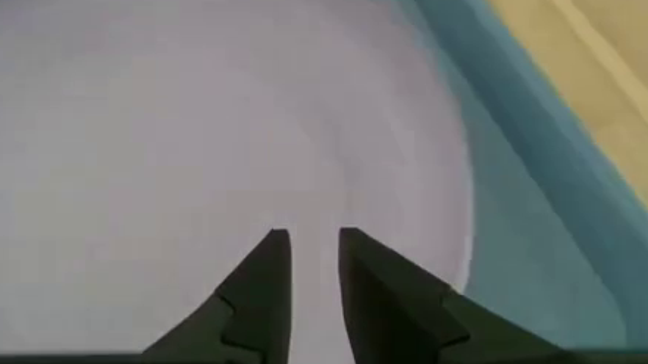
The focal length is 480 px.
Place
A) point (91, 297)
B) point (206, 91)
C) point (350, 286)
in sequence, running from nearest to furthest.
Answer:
point (350, 286), point (91, 297), point (206, 91)

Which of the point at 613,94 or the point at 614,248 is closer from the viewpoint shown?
the point at 614,248

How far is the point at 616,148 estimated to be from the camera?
0.736 ft

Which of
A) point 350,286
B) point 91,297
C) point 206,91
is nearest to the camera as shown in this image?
point 350,286

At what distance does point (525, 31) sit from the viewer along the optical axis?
249mm

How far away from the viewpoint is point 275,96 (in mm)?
224

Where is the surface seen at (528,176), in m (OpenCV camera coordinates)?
(0.086, -0.002, 0.212)

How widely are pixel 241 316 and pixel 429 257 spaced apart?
13.9 centimetres

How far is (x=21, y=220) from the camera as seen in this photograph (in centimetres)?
19.1

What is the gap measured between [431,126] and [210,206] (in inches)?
4.07

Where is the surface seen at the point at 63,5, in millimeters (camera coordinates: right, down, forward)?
(-136, -92, 231)

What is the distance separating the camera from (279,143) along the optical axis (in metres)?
0.21

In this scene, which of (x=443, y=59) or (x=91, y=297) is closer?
(x=91, y=297)

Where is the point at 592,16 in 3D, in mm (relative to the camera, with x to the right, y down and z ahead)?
(136, -85, 255)

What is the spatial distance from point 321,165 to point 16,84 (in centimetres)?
15.3

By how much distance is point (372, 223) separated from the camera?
201 mm

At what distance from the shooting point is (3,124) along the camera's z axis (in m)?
0.21

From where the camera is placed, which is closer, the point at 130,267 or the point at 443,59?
the point at 130,267

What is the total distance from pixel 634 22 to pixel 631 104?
0.169 ft

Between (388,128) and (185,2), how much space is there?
4.86 inches

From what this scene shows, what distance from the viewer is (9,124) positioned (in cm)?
20.7

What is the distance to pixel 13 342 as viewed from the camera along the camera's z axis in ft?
0.56

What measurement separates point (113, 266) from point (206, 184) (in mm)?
51
